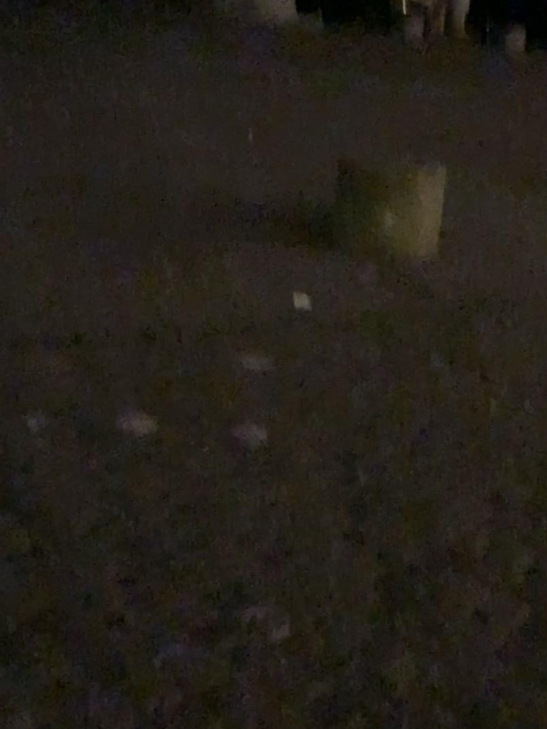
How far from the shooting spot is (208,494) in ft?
8.23

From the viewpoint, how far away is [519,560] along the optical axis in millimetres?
2316

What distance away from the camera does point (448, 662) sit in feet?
6.51

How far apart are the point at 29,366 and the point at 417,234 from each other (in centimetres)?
203

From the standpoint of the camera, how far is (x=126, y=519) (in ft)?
7.82

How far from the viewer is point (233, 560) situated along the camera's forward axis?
2.25m

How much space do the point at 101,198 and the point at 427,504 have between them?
2.77 m

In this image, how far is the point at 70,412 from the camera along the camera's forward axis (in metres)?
2.87

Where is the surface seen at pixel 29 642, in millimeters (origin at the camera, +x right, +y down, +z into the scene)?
(-433, 492, 1973)

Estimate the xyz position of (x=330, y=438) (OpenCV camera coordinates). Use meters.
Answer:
(0.15, 0.19, 2.82)

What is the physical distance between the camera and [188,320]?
11.7 ft

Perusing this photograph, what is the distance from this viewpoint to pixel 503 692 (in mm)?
1909

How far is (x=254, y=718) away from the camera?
182cm

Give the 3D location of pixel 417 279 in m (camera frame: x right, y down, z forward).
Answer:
(0.55, -0.33, 4.14)
